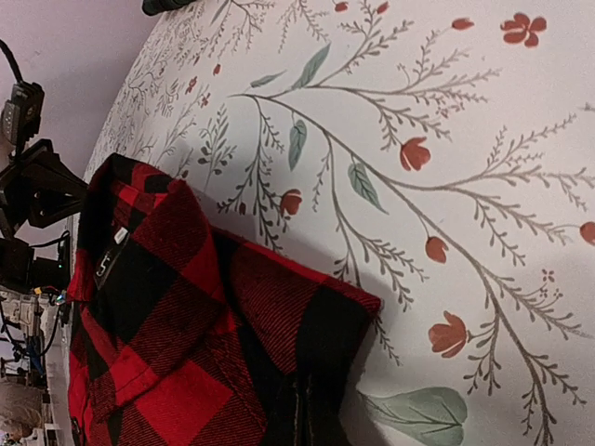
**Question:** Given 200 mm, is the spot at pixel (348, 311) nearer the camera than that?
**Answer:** yep

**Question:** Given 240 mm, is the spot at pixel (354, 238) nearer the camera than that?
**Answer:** yep

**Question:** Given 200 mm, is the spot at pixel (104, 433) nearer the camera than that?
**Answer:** yep

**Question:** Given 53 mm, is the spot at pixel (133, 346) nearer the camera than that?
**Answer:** nope

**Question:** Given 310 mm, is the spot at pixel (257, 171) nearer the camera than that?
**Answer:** yep

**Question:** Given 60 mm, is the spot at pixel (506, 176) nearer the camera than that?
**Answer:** nope

